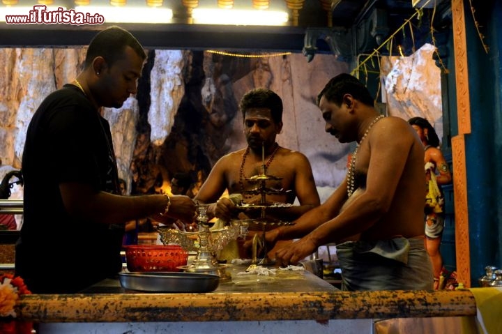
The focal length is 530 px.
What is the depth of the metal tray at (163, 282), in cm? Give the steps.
Edges: (119, 282), (219, 282)
Physical size ≈ 30.2 cm
Size in pixels = 219 − 119 = 100 px
Distance from the camera = focal length × physical size / size in pixels = 530 × 30.2 / 100 = 160.1 cm
